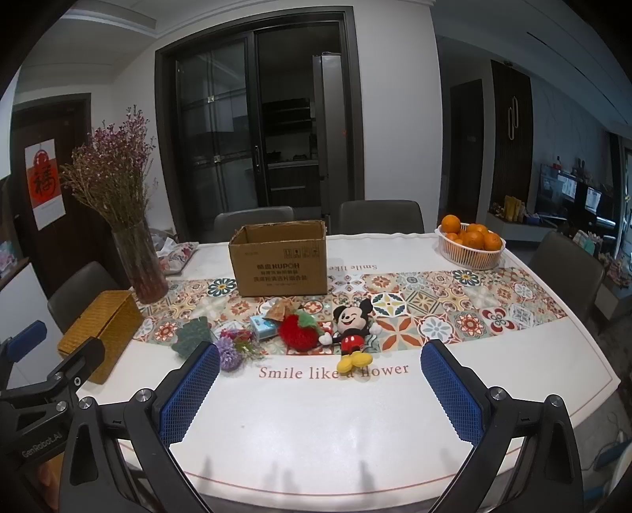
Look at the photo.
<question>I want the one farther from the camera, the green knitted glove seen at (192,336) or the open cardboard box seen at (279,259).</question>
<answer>the open cardboard box</answer>
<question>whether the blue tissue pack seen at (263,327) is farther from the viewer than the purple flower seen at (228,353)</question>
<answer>yep</answer>
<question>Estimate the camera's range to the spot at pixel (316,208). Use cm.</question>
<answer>359.7cm</answer>
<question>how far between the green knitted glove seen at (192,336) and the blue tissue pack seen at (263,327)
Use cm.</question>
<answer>15.5cm</answer>
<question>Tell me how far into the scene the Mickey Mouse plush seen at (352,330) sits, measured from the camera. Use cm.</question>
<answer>44.9cm</answer>
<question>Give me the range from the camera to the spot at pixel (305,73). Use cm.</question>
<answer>274.7cm</answer>
